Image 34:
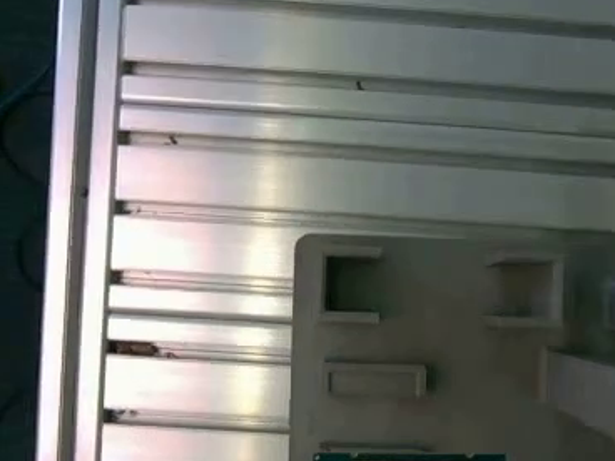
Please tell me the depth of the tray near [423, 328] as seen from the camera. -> approximately 36.4 centimetres
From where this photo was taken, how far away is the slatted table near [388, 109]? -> approximately 38.4 centimetres
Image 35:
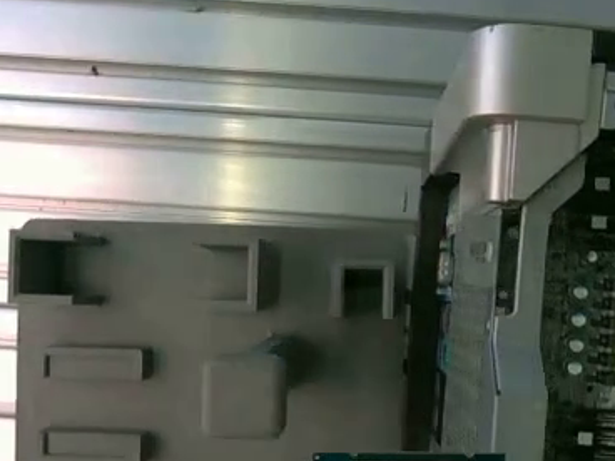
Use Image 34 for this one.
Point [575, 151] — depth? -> approximately 37.5 centimetres
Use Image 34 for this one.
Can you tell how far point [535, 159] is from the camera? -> approximately 37.7 centimetres
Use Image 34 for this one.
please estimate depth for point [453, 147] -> approximately 37.9 centimetres
